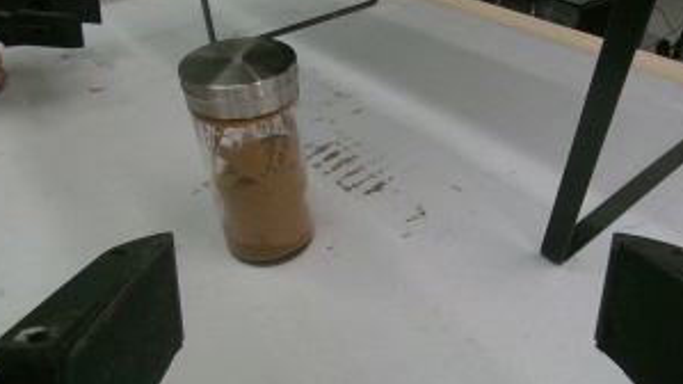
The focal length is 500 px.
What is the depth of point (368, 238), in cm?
26.5
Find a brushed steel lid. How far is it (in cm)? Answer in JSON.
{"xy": [236, 74], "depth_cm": 19.4}
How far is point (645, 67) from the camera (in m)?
0.44
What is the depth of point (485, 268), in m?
0.25
